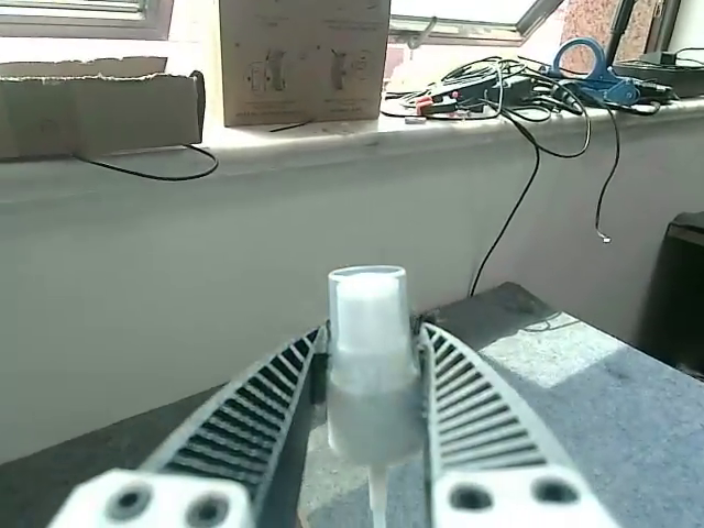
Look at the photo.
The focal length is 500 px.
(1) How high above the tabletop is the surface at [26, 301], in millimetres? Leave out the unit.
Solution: 152
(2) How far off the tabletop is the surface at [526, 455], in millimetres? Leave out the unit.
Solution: 292
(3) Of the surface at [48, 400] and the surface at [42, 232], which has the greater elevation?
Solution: surface at [42, 232]
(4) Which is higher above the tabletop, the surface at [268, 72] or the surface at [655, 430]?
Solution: surface at [268, 72]
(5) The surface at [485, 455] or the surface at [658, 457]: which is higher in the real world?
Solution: surface at [485, 455]
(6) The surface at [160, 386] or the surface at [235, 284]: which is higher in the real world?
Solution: surface at [235, 284]
